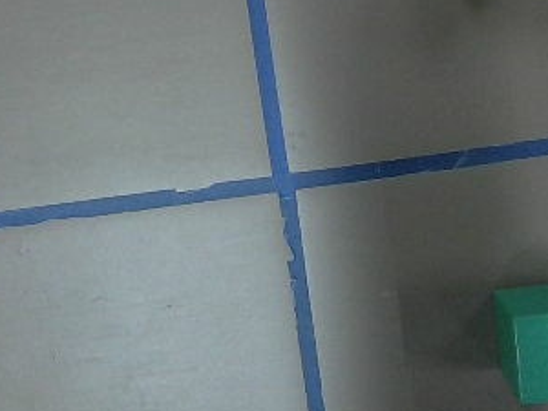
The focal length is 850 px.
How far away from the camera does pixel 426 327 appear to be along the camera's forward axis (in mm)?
507

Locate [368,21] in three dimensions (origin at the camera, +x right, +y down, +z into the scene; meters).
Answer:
(0.053, -0.104, 0.470)

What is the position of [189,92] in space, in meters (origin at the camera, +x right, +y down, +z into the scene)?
(-0.049, -0.065, 0.483)

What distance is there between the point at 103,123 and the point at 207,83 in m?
0.065

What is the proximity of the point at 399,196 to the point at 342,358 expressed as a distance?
0.340 ft

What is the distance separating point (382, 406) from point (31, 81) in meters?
0.281

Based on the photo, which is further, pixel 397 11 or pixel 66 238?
pixel 66 238

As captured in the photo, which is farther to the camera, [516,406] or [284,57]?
[516,406]

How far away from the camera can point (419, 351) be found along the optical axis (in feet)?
1.673

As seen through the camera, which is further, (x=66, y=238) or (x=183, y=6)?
(x=66, y=238)

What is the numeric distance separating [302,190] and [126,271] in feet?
0.374

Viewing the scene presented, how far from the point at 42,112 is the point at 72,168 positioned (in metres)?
0.036

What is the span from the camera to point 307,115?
1.585ft

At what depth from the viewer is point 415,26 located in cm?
47.0

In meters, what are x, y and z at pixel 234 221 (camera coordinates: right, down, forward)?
(-0.023, 0.009, 0.498)

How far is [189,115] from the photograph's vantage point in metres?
0.486

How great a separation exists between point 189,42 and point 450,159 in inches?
6.46

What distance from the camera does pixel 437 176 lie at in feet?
1.599

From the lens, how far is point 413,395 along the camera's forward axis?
0.516m

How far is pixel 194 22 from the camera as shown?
0.474 m

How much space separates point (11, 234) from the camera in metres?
0.505
